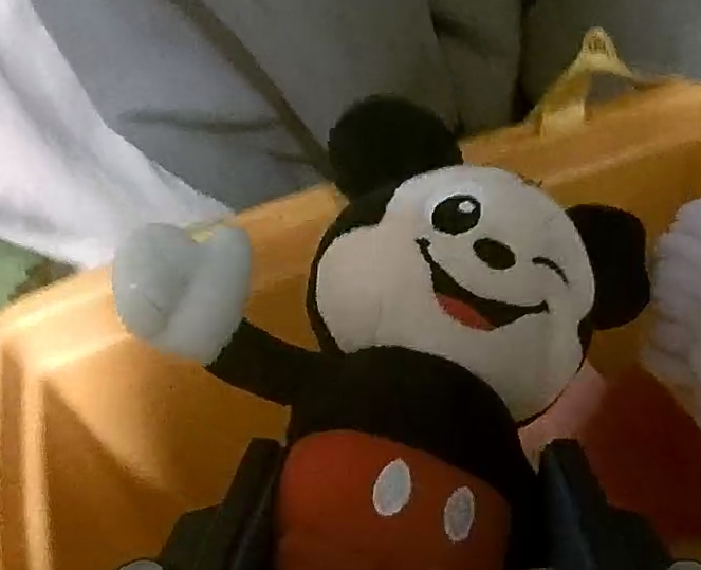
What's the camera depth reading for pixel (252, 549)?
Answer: About 87 millimetres from the camera.
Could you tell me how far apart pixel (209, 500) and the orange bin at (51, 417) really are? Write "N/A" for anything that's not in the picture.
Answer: I'd say 87 millimetres.
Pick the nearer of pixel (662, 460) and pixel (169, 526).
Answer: Should be pixel (662, 460).
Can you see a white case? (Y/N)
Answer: N
